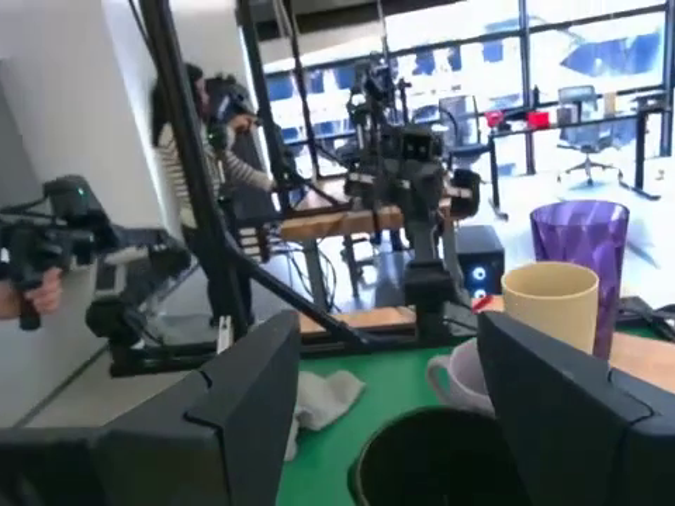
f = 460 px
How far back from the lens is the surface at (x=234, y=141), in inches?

Around 85.8in.

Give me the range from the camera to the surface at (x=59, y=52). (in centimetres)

Roughly 386.0cm.

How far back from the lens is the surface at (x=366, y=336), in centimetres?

Roughly 85.6cm from the viewpoint.

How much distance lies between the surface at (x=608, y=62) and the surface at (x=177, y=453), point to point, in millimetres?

I get 5585mm.

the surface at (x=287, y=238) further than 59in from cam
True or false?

true

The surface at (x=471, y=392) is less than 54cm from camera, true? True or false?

true

